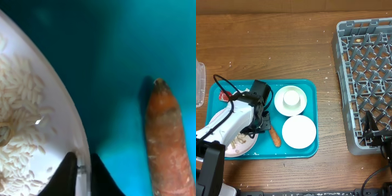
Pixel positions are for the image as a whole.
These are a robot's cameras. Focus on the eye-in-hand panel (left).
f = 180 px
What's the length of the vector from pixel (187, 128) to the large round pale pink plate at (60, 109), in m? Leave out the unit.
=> 0.064
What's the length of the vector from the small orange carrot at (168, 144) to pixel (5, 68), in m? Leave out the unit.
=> 0.074
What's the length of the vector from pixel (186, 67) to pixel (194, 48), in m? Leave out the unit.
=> 0.008
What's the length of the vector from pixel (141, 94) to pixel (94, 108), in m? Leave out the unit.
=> 0.023
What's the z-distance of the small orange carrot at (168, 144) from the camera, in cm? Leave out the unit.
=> 7.5
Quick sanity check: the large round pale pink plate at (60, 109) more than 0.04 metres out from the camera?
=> Yes.
